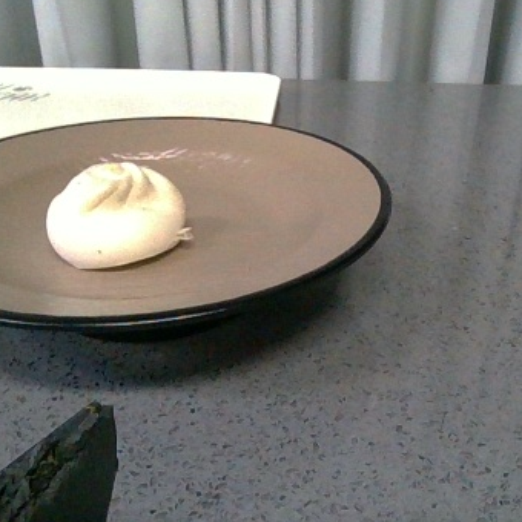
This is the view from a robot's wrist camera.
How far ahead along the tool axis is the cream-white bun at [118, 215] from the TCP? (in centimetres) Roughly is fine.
15 centimetres
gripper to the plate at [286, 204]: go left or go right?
left
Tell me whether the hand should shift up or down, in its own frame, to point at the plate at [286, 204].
down
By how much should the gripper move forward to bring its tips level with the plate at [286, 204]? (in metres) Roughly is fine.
0.22 metres
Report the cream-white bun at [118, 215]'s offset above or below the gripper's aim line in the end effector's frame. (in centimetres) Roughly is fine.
3 centimetres down
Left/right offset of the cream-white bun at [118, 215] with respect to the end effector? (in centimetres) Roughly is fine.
8 centimetres to the left
